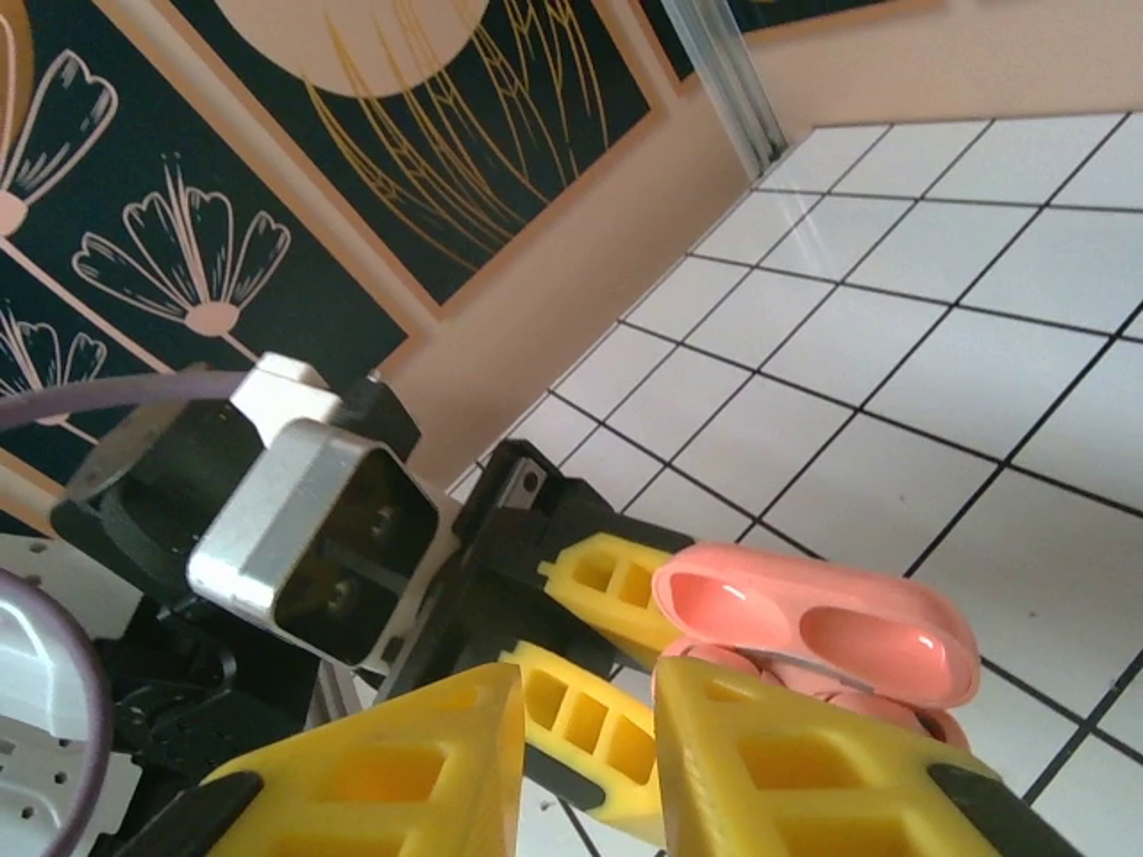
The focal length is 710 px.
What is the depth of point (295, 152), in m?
0.606
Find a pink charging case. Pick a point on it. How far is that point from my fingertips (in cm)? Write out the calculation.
Where the fingertips would meet: pixel (586, 696), depth ≈ 9.3 cm
Pink charging case: pixel (886, 634), depth ≈ 12.3 cm
Ahead = object depth − fingertip depth = 12.3 − 9.3 = 3.0 cm
Right of the fingertips ≈ 5.3 cm
Down from the fingertips ≈ 0.0 cm
Distance = √(ahead² + right² + down²) = √(3.0² + 5.3² + 0.0²) = 6.1 cm
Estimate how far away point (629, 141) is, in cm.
74.4
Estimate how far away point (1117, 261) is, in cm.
42.2
